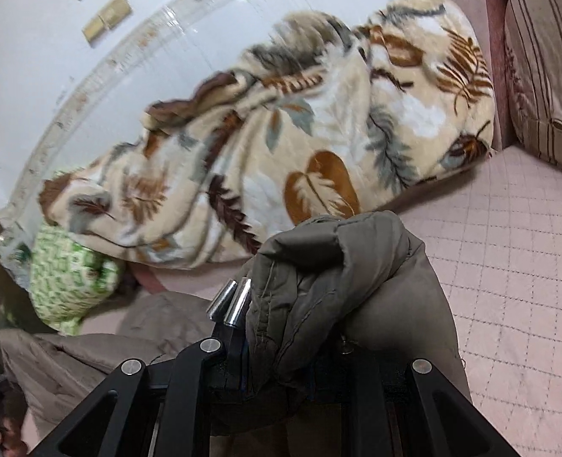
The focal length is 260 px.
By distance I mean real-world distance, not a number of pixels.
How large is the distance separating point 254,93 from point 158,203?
0.270 meters

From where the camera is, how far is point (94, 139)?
626 mm

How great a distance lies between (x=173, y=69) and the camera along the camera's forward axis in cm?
54.5

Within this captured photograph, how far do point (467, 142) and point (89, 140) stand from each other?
951 millimetres

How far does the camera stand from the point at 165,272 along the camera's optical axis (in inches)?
19.31

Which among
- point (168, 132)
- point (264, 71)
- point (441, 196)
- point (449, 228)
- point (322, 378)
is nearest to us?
point (322, 378)

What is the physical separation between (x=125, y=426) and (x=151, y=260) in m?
0.433

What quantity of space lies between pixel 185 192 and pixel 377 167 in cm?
30.2

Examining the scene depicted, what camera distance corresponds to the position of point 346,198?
348 millimetres

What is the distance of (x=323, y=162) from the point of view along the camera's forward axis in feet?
1.158

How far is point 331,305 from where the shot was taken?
0.073 metres

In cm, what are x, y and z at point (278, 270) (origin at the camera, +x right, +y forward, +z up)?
(-0.1, 8.6, -1.4)

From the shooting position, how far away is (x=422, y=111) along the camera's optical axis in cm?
32.3

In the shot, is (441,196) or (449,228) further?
(441,196)

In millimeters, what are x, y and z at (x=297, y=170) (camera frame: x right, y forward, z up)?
(24, 370, 84)

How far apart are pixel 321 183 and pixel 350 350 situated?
0.307 meters

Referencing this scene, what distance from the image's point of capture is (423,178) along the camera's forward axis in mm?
319

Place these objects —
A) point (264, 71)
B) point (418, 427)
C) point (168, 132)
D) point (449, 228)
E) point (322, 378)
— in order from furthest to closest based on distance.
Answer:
point (168, 132) > point (264, 71) > point (449, 228) > point (322, 378) > point (418, 427)

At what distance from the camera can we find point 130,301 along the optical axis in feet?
1.793

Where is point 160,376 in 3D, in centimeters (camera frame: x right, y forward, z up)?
(-3.5, 6.2, -4.4)

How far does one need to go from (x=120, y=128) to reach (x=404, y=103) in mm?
726

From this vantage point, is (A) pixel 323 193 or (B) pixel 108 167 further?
(B) pixel 108 167
